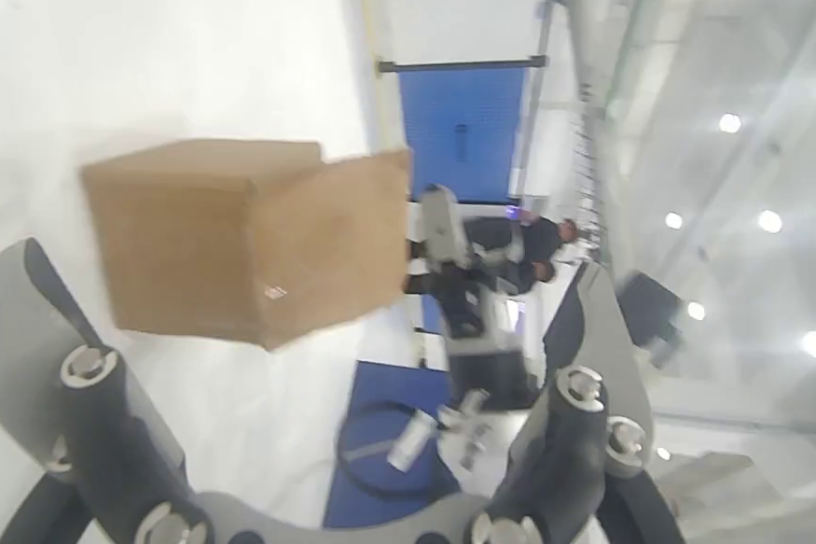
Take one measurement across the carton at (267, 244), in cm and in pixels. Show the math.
Actual span ≈ 14.2 cm
Opposite edges: (96, 240), (407, 249)
Apparent span = √((407 - 96)² + (249 - 240)²) = 311 px
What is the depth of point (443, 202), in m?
0.277
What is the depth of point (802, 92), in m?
3.629
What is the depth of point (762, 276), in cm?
477.0
